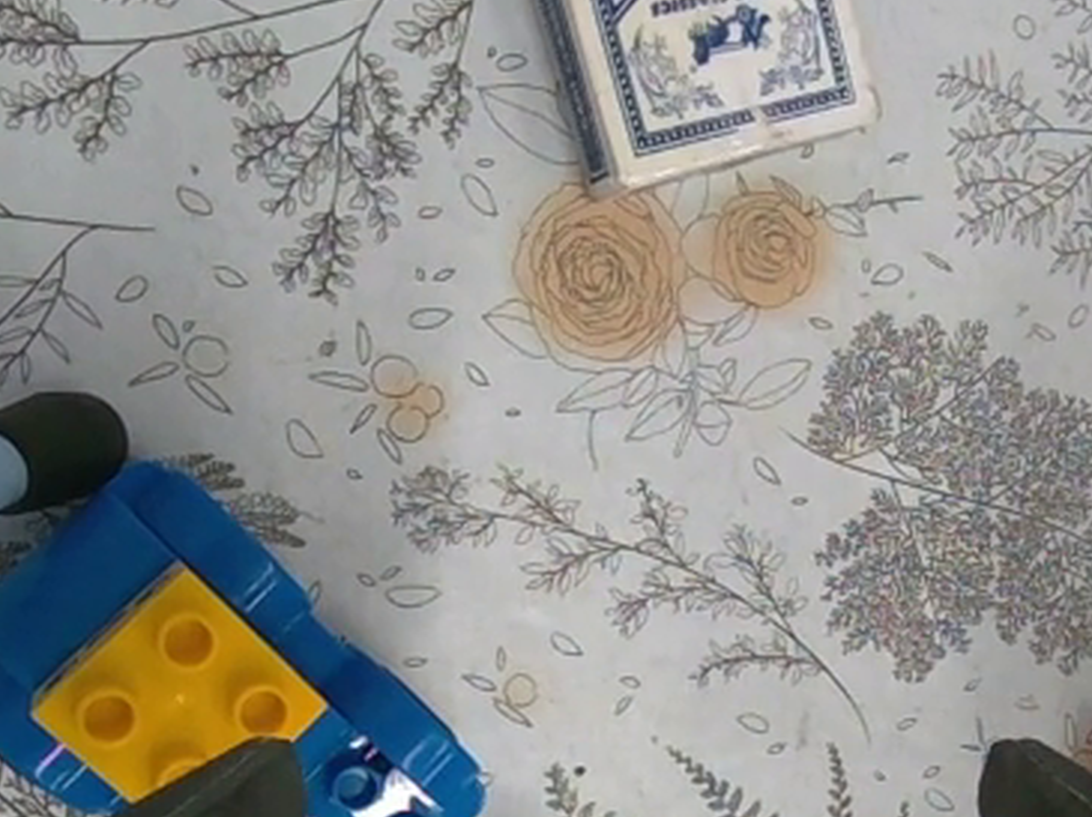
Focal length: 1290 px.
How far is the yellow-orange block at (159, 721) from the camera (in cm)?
19.1
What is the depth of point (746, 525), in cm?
30.1
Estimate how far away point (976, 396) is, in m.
0.32
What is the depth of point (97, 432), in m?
0.23
